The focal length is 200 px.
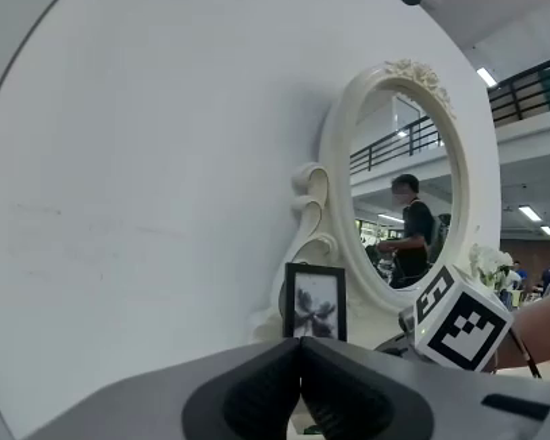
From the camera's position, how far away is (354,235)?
1.216 feet

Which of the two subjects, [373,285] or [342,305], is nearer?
[342,305]

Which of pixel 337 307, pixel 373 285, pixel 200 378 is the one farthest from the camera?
pixel 373 285

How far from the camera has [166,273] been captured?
1.183ft

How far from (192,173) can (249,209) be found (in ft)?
0.42

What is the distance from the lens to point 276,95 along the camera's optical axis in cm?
40.8

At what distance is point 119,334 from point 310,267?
1.334 ft

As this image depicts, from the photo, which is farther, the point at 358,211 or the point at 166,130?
the point at 358,211

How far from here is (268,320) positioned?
0.34 m

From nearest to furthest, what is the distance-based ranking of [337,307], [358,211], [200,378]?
[200,378], [337,307], [358,211]

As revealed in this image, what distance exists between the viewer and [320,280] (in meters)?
0.34

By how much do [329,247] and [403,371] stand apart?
310 millimetres

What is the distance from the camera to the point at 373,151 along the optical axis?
46.3 cm

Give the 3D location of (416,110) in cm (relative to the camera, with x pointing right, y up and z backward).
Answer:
(42.8, 35.6, -51.2)

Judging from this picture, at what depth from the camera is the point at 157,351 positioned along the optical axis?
340mm

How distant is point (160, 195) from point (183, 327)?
0.26 metres

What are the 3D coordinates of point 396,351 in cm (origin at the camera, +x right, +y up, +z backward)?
(13.5, -14.8, -17.7)

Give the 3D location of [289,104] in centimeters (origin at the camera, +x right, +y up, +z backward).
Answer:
(2.8, 25.0, -41.3)

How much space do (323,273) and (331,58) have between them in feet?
1.68

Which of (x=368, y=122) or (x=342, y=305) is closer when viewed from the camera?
(x=342, y=305)

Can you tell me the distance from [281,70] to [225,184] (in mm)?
287

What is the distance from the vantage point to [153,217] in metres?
0.36

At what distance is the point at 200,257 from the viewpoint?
0.38 meters
